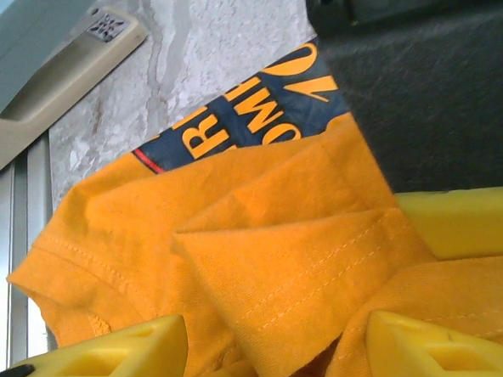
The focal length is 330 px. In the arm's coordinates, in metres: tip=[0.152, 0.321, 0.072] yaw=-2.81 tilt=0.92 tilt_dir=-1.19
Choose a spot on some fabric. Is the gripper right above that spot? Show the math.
Fabric: pixel (274, 245)
Going straight down, the gripper lands at: (277, 330)
Offset right in the picture: about 0.000 m
Offset up in the picture: about 0.024 m
Picture right, in the arm's axes = (cos(yaw), sin(yaw)) = (cos(-2.81), sin(-2.81)) = (-0.946, -0.326)
Picture up, in the arm's axes = (-sin(yaw), cos(yaw)) = (0.326, -0.946)
Move = offset right * picture right + offset up * picture up = 0.000 * (-0.946, -0.326) + 0.024 * (0.326, -0.946) = (0.008, -0.023) m
Goal = tip + move = (0.152, 0.321) + (0.008, -0.023) = (0.160, 0.298) m
Length of the move = sqrt(0.008^2 + (-0.023)^2) = 0.024 m
Lined up (within 0.02 m)? 0.024 >= 0.02, so no
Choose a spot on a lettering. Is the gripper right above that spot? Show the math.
Lettering: pixel (278, 131)
Going straight down, the gripper lands at: (277, 330)
Offset right in the picture: about -0.001 m
Offset up in the picture: about 0.109 m
Picture right, in the arm's axes = (cos(yaw), sin(yaw)) = (cos(-2.81), sin(-2.81)) = (-0.946, -0.326)
Picture up, in the arm's axes = (-sin(yaw), cos(yaw)) = (0.326, -0.946)
Move = offset right * picture right + offset up * picture up = -0.001 * (-0.946, -0.326) + 0.109 * (0.326, -0.946) = (0.036, -0.103) m
Goal = tip + move = (0.152, 0.321) + (0.036, -0.103) = (0.188, 0.218) m
Length of the move = sqrt(0.036^2 + (-0.103)^2) = 0.109 m
Lined up (within 0.02 m)? 0.109 >= 0.02, so no
